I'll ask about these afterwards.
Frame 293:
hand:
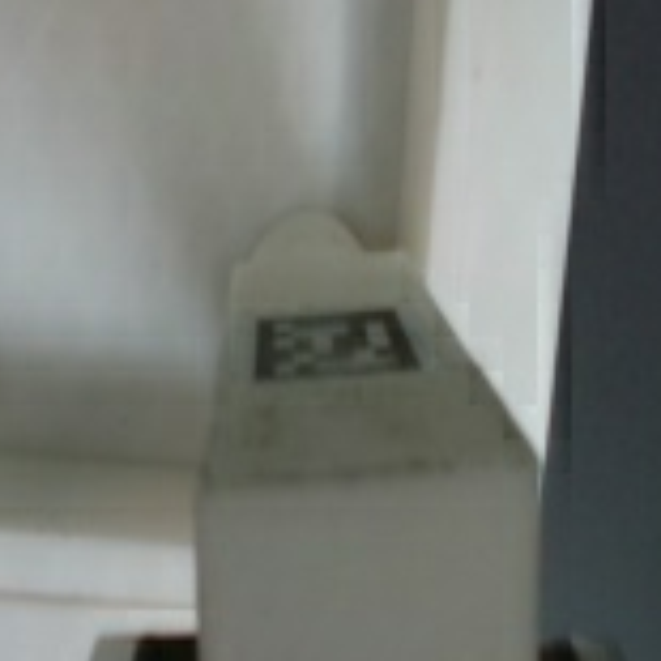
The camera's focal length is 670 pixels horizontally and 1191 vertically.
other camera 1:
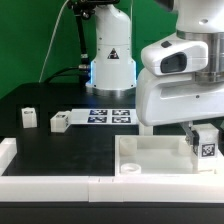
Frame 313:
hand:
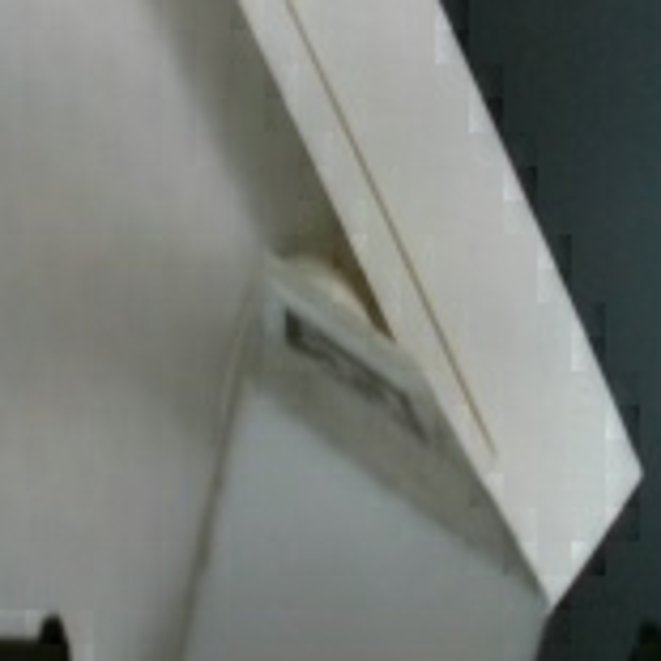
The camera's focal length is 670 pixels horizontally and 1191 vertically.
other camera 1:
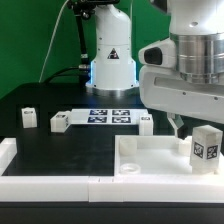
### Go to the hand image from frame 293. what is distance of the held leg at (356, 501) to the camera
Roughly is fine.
About 0.06 metres from the camera.

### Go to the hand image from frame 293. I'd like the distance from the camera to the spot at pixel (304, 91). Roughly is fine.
0.15 metres, roughly.

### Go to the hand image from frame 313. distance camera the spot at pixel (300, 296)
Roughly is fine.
Depth: 0.11 metres.

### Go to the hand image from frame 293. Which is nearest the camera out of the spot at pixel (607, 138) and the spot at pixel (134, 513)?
The spot at pixel (134, 513) sits closer.

